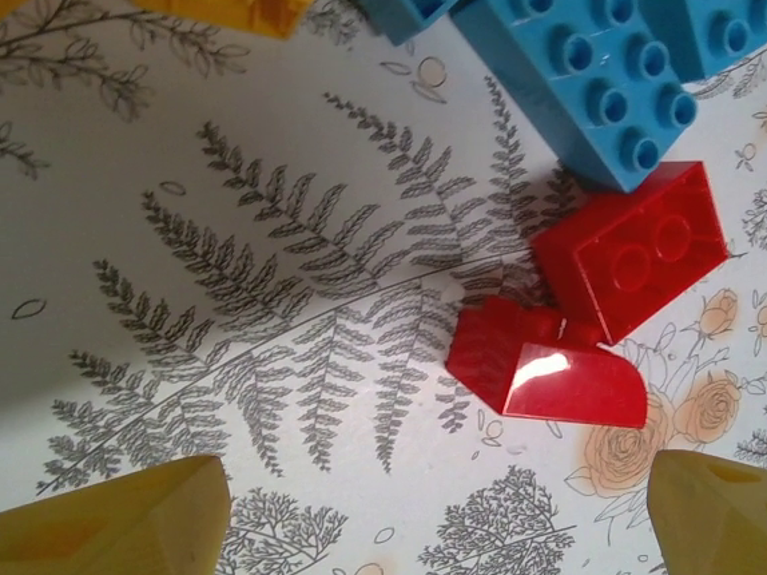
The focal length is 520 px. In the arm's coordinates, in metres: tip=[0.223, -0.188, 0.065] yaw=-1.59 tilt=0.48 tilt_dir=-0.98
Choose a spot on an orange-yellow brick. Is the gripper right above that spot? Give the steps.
Orange-yellow brick: pixel (231, 0)
Where the gripper would land: (359, 381)
Offset right in the image ≈ -0.026 m
Offset up in the image ≈ 0.089 m
Image right, in the arm's axes = (cos(yaw), sin(yaw)) = (cos(-1.59), sin(-1.59)) = (-0.019, -1.000)
Image up, in the arm's axes = (-sin(yaw), cos(yaw)) = (1.000, -0.019)
Move = offset right · image right + offset up · image up = -0.026 · (-0.019, -1.000) + 0.089 · (1.000, -0.019) = (0.089, 0.024) m
New position = tip + move = (0.223, -0.188) + (0.089, 0.024) = (0.312, -0.164) m
Length of the move = √(0.089² + 0.024²) = 0.092 m
Lined up (within 0.02 m)? 0.092 ≥ 0.02, so no
